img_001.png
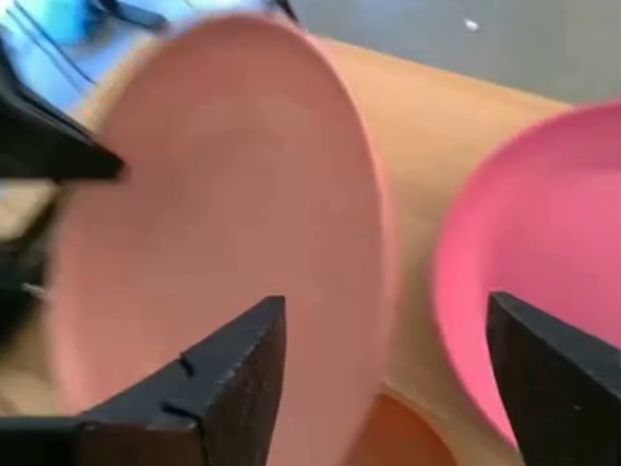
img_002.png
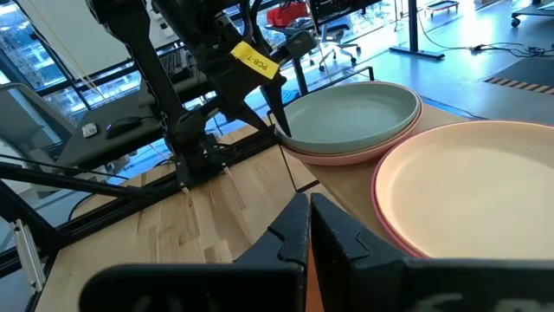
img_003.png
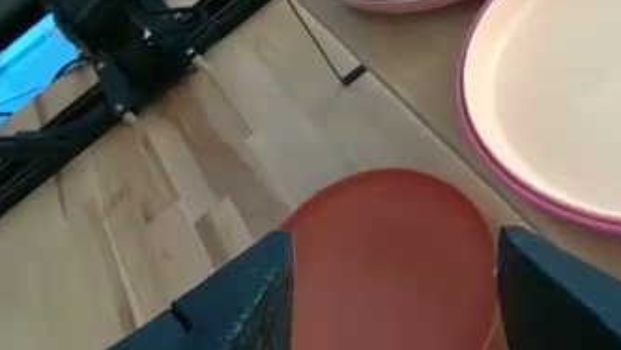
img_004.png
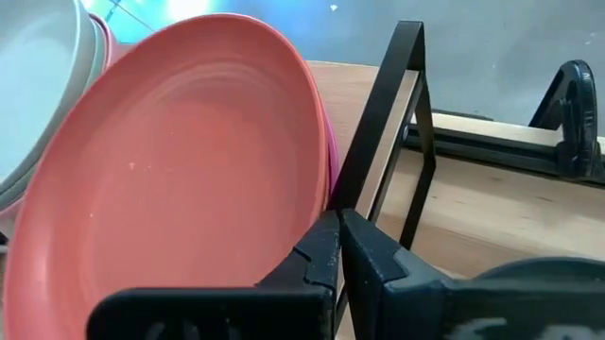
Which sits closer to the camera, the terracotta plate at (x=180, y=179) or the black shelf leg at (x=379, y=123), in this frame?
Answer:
the black shelf leg
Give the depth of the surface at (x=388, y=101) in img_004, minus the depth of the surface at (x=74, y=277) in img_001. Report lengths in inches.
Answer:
-4.3 in
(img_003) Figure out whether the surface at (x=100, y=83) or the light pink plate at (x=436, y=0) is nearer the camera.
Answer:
the light pink plate at (x=436, y=0)
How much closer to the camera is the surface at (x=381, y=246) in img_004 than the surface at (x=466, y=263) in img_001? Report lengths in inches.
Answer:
6.3 in
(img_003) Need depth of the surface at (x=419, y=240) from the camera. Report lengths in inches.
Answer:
18.1 in
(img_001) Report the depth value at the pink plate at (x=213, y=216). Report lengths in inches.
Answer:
8.2 in
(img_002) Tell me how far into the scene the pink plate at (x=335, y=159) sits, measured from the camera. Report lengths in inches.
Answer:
12.4 in
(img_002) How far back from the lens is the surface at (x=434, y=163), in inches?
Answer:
11.1 in
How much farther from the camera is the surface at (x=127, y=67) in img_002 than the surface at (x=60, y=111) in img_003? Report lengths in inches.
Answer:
76.2 in
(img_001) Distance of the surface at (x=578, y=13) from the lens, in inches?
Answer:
54.4 in
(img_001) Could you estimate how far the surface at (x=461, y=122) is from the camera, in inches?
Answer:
11.5 in
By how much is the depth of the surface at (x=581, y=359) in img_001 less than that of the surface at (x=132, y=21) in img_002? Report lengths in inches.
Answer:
15.9 in
